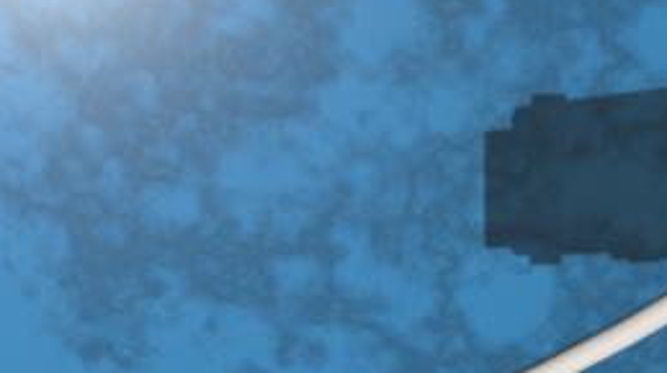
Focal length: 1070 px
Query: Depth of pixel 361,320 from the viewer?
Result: Estimated at 20.1 cm.
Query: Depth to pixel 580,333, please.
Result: Estimated at 19.8 cm.
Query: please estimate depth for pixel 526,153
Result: Somewhere near 18.5 cm.
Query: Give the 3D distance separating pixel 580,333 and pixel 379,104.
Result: They're about 5.8 cm apart.
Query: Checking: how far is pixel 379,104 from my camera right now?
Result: That's 18.4 cm.
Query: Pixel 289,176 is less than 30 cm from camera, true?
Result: Yes
